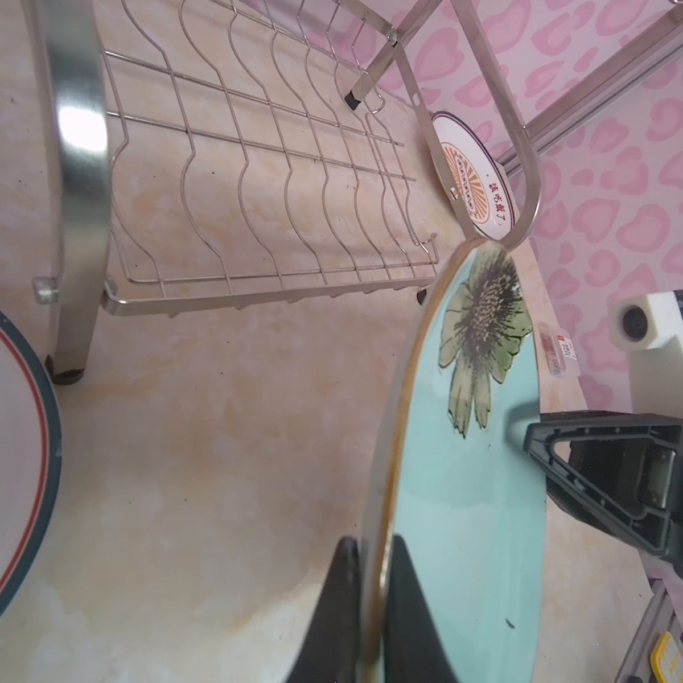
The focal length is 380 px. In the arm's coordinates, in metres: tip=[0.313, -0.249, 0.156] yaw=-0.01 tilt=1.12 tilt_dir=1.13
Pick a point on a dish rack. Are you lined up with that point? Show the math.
Dish rack: at (233, 152)
Where the gripper would land, going straight down: (171, 562)
Error right in the picture ≈ -0.017 m, after correcting for the viewing angle (in raw pixels, the point is right of the landing spot)
Error up in the picture ≈ 0.265 m
Picture right, in the arm's axes = (cos(yaw), sin(yaw)) = (cos(-0.01), sin(-0.01)) = (1.000, -0.010)
Picture up, in the arm's axes = (-sin(yaw), cos(yaw)) = (0.010, 1.000)
Move = error right × picture right + error up × picture up = -0.017 × (1.000, -0.010) + 0.265 × (0.010, 1.000) = (-0.014, 0.265) m
New position = tip + move = (0.313, -0.249) + (-0.014, 0.265) = (0.299, 0.016) m
Distance to move = √((-0.014)² + 0.265²) = 0.265 m
Lined up (within 0.02 m)? 0.265 ≥ 0.02, so no
